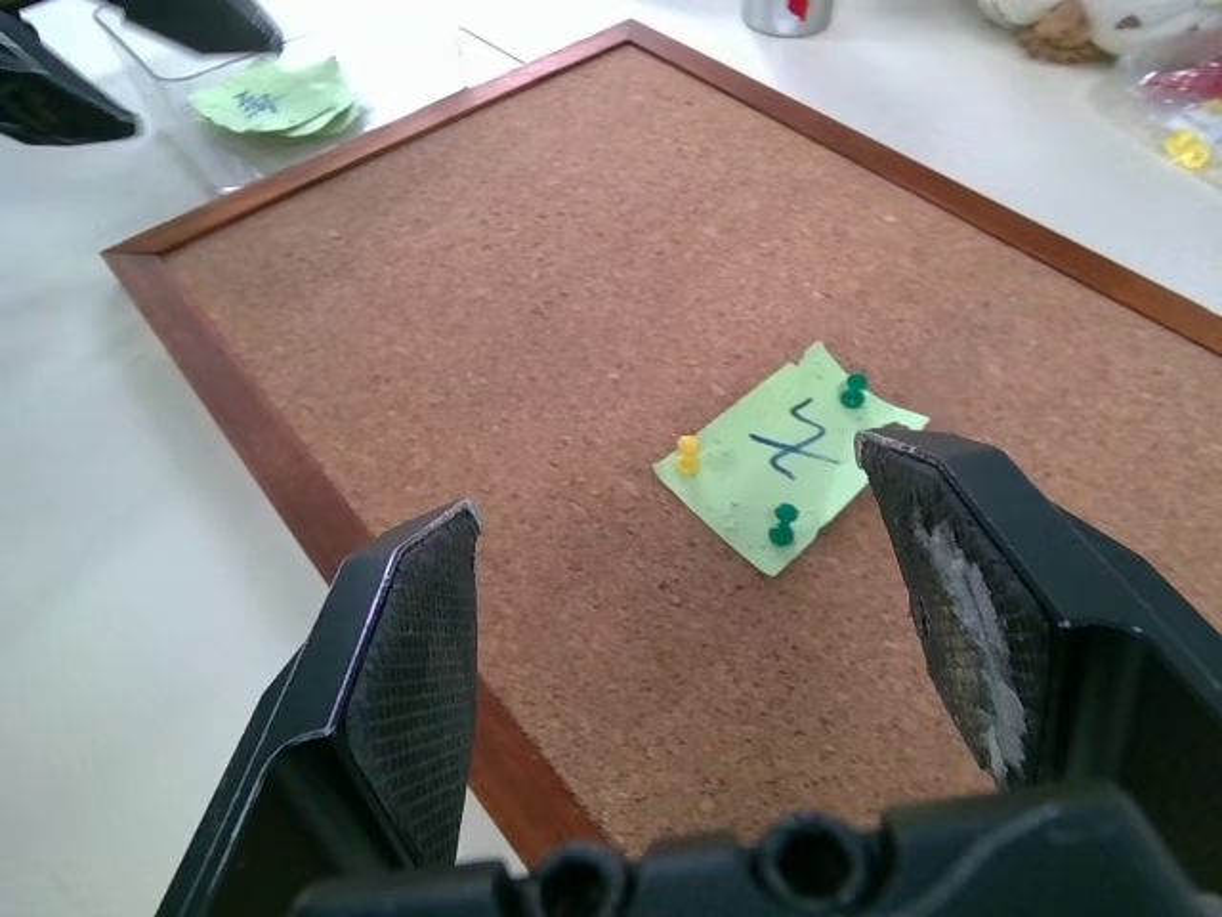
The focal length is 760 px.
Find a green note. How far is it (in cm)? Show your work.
Pixel: (778, 449)
Edge pixels: (742, 400), (848, 502)
Size in pixels = √((848 - 742)² + (502 - 400)²) = 147 px
True size ≈ 4.9 cm
Depth = focal length × true size / size in pixels = 760 × 4.9 / 147 = 25.3 cm
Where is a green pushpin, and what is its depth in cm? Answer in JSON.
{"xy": [854, 386], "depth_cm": 25.1}
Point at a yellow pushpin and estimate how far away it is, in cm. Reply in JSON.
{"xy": [690, 447], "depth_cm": 23.7}
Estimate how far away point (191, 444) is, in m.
0.252
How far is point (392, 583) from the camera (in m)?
0.075
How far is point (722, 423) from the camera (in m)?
0.250
